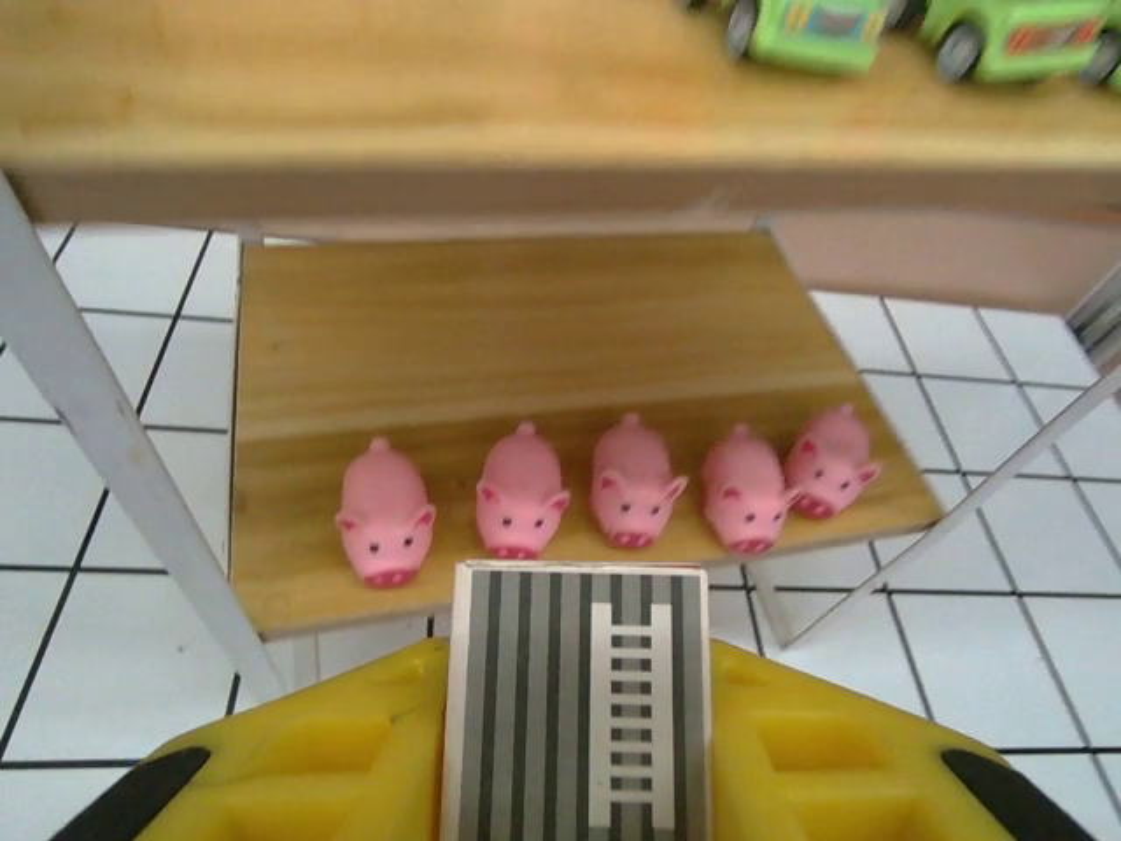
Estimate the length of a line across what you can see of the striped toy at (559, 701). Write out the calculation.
Physical size ≈ 2.6 cm
Edges: (447, 700), (710, 704)
Size in the image = √((710 − 447)² + (704 − 700)²) = 263 px
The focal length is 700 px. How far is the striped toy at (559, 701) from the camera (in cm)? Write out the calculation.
Distance from the camera = focal length × physical size / size in the image = 700 × 2.6 / 263 = 6.9 cm
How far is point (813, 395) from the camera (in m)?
0.331
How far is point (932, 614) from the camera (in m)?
0.457
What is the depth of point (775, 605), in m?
0.440
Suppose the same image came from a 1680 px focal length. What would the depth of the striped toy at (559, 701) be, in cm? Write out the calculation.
Distance from the camera = focal length × physical size / size in the image = 1680 × 2.6 / 263 = 16.6 cm
